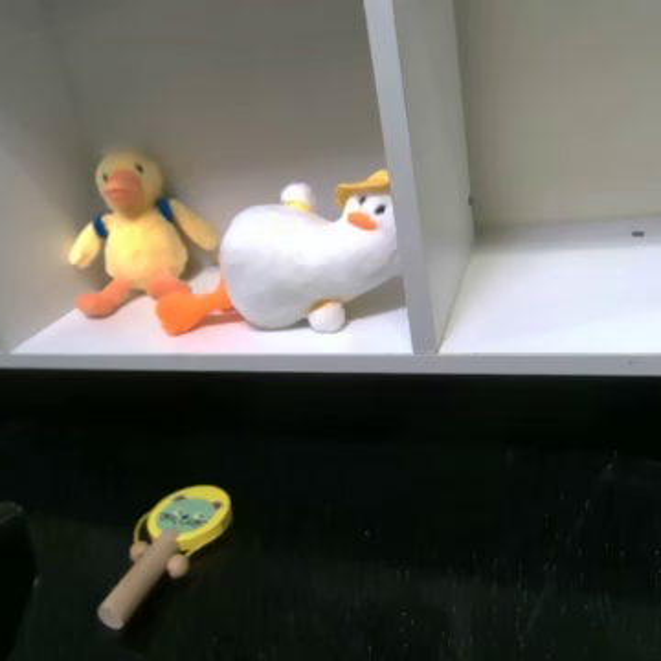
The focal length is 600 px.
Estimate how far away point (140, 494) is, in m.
0.398
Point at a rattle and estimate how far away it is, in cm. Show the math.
Location: (190, 516)
Edge pixels: (98, 616), (216, 487)
Apparent size = sqrt((216 - 98)^2 + (616 - 487)^2) = 175 px
True size ≈ 9.6 cm
Distance = focal length * true size / apparent size = 600 * 9.6 / 175 = 32.9 cm
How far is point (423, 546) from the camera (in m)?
0.314
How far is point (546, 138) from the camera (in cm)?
43.2
